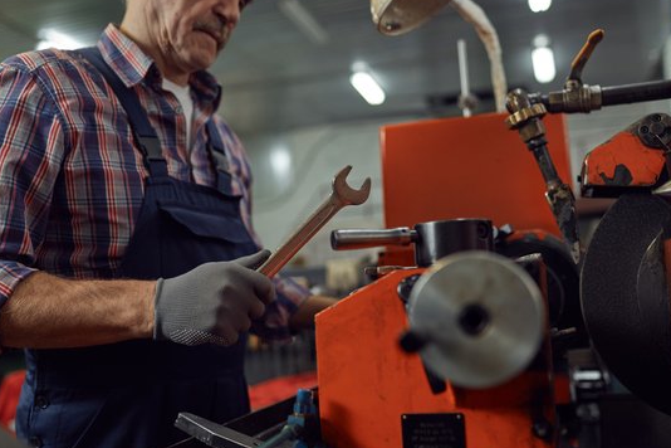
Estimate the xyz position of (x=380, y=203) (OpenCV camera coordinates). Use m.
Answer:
(0.53, -0.24, 7.06)

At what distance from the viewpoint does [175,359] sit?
3.23 feet

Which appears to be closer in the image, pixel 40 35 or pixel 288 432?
pixel 288 432

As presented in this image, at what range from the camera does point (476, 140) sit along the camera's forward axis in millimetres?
1149

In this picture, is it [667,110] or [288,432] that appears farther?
[667,110]

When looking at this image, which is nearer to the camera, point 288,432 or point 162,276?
point 288,432

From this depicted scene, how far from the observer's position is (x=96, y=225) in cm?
97

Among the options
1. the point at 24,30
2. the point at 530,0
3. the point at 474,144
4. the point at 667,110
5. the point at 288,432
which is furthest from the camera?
the point at 24,30

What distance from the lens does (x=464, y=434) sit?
546 millimetres

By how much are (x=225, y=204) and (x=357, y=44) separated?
401 centimetres

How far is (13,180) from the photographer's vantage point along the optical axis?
86 centimetres

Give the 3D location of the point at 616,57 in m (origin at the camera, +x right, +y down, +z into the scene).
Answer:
(2.47, -1.46, 5.28)

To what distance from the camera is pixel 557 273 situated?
0.87 meters

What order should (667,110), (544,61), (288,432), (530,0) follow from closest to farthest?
(288,432) < (667,110) < (530,0) < (544,61)

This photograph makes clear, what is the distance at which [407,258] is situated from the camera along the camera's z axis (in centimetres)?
102

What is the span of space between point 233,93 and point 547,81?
3.03 meters

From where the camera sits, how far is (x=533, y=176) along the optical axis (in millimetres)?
1108

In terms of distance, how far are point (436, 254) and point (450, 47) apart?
4677 millimetres

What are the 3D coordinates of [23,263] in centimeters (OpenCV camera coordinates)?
(-45, 6, 86)

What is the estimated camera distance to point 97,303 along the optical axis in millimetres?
799

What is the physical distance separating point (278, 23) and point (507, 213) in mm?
3659

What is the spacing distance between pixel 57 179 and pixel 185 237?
0.73 feet

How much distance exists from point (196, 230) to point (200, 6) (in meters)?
0.43
